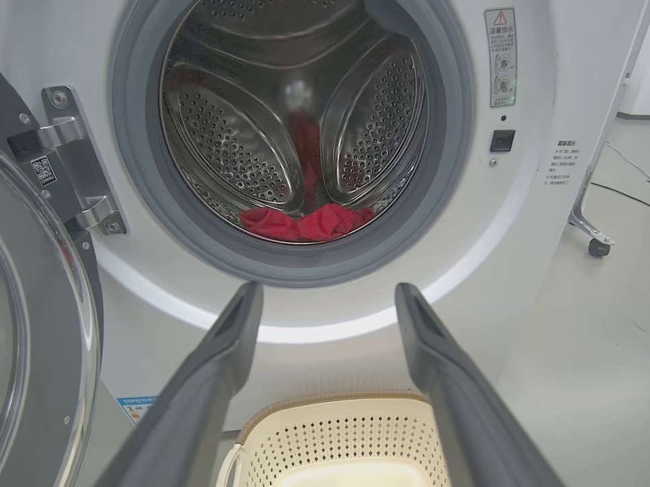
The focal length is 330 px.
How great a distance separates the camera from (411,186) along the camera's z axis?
350mm

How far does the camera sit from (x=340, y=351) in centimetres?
40.5

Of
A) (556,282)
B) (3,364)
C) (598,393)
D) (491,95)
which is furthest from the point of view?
(556,282)

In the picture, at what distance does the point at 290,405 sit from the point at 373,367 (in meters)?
0.117

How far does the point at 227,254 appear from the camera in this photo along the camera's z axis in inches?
13.79

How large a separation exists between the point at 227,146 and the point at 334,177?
8.47 inches

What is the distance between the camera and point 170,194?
314 millimetres

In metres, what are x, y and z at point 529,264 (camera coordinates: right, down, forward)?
(0.233, 0.024, 0.365)

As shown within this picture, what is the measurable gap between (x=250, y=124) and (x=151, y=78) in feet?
1.214

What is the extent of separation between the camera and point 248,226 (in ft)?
1.399

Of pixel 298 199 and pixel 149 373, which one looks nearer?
pixel 149 373

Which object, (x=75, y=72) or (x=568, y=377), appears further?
(x=568, y=377)

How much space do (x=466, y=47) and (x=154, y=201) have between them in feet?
0.997

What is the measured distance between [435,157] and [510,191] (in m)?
0.089

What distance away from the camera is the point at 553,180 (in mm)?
313

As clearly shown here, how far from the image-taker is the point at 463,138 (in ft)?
0.986

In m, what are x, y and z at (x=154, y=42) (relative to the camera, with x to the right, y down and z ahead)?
(-0.128, -0.152, 0.252)

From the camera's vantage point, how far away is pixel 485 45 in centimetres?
26.7

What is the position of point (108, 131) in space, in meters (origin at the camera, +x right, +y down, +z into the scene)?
(-0.184, -0.095, 0.284)

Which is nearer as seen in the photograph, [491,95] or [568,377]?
[491,95]

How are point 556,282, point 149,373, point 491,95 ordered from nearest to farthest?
1. point 491,95
2. point 149,373
3. point 556,282

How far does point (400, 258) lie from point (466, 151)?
5.02 inches

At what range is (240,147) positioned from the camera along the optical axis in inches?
25.60
